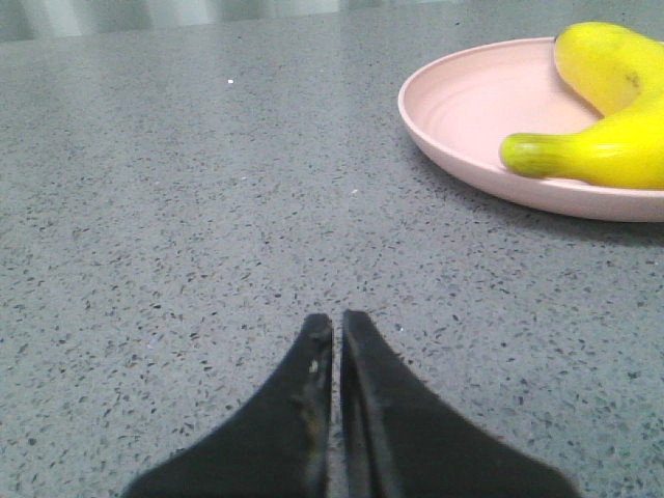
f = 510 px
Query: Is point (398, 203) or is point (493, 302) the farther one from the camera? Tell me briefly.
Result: Probably point (398, 203).
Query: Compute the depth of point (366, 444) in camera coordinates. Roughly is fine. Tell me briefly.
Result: Somewhere near 3 in.
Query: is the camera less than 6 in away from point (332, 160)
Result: No.
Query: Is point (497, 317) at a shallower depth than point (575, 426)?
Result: No.
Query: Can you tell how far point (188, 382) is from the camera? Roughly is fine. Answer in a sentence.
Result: It's roughly 7 in from the lens.
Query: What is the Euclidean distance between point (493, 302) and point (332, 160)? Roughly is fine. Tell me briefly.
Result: Roughly 5 in.
